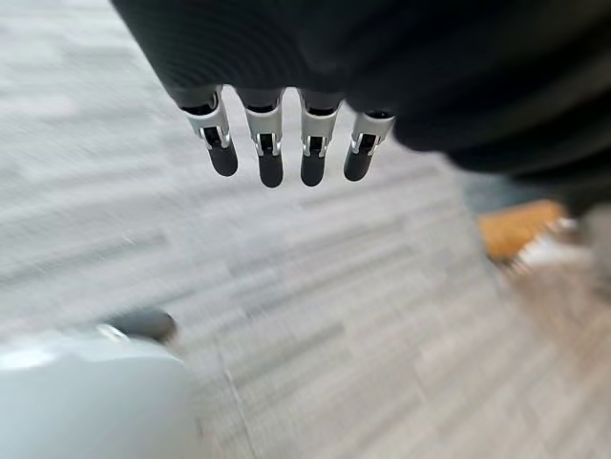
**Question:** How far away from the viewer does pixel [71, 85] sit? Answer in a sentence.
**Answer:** The depth at pixel [71, 85] is 0.570 m.

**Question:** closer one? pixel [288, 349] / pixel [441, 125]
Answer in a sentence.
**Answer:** Pixel [288, 349] and pixel [441, 125] differ in depth, and the closer of them is pixel [441, 125].

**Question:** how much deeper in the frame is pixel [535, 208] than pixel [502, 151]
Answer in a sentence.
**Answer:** The distance from the camera to pixel [535, 208] exceeds that to pixel [502, 151] by 0.739 m.

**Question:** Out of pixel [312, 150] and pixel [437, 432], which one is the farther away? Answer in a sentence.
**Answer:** Of pixel [312, 150] and pixel [437, 432], the more remote from the camera is pixel [437, 432].

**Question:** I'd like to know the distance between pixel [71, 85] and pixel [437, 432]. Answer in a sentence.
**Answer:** The straight-line distance between pixel [71, 85] and pixel [437, 432] is 1.170 m.

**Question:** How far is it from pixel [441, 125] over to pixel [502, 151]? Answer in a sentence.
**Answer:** Measured point to point, pixel [441, 125] and pixel [502, 151] are 0.035 m apart.

